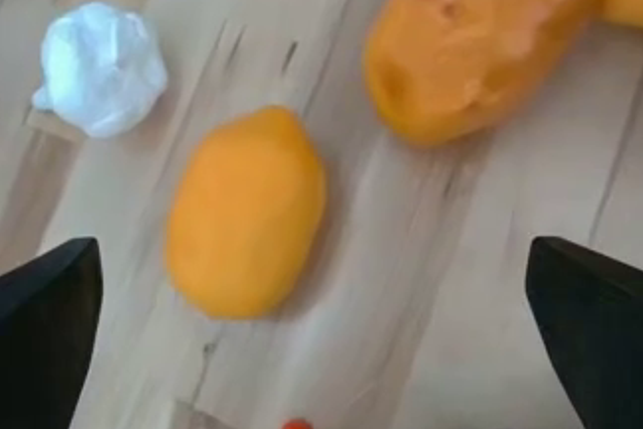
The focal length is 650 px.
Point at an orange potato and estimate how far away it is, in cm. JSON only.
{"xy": [479, 20], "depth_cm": 21.2}
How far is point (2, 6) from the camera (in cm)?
34.6
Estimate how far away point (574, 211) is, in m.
0.241
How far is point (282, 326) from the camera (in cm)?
26.3
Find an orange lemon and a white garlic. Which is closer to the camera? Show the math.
Orange lemon: pixel (245, 211), depth: about 22.5 cm
White garlic: pixel (102, 72), depth: about 26.6 cm
Depths: 22.5 < 26.6
Closer to the camera: orange lemon
